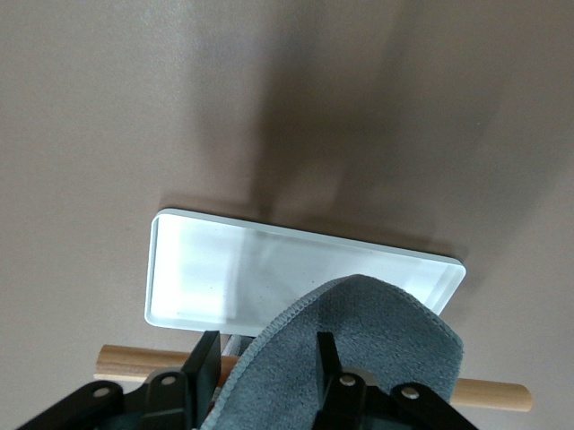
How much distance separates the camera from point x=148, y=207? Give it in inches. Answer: 9.2 in
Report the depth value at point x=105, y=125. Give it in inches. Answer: 8.1 in
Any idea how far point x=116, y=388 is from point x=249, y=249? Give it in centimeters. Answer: 15.2 cm
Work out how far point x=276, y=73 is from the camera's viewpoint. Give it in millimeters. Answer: 199 mm
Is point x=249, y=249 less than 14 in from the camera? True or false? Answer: true
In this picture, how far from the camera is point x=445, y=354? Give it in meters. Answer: 0.171 m
